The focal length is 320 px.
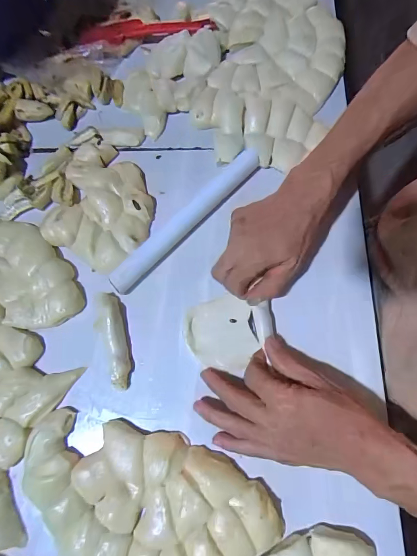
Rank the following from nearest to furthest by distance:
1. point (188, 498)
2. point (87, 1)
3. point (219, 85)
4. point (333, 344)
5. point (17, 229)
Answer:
point (188, 498) < point (333, 344) < point (17, 229) < point (219, 85) < point (87, 1)

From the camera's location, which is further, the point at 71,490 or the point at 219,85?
the point at 219,85

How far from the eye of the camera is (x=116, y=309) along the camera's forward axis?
349mm

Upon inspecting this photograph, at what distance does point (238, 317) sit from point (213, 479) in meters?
0.15

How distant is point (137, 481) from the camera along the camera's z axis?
300mm

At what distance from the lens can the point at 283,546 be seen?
0.28 m

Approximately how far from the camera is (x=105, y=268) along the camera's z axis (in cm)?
36.6

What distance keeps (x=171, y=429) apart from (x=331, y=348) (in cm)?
19.2

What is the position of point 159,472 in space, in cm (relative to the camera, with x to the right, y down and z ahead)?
(-4.6, 18.2, 29.9)

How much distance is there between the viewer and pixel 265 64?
44.5 centimetres

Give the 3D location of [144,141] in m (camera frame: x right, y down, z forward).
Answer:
(-0.086, -0.185, 0.431)

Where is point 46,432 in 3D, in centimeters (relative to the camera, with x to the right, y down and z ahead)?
(-15.8, 15.1, 31.2)

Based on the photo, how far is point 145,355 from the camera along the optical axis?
0.35 meters

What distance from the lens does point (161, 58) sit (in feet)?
1.49

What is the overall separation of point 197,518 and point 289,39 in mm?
591

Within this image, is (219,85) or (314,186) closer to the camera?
(314,186)

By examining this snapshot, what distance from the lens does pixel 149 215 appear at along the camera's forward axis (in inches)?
15.25

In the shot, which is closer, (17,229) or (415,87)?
(415,87)

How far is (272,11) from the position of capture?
1.546ft

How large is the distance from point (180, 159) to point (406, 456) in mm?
393

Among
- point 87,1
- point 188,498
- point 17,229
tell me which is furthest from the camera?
point 87,1

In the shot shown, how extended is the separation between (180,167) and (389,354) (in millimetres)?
328

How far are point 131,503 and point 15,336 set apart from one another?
0.680 ft
